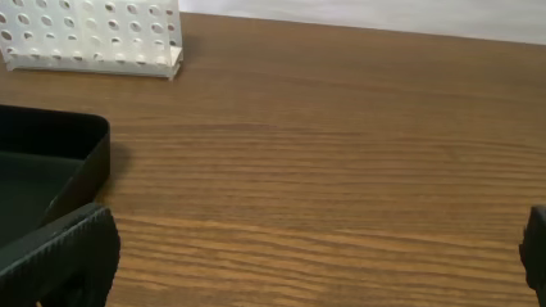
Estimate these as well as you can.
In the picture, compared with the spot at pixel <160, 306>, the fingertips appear higher.
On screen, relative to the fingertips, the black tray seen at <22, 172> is higher.
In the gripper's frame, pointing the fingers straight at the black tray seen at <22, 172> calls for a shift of 24 cm to the left and 13 cm down.
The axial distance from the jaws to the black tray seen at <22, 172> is 18 cm.
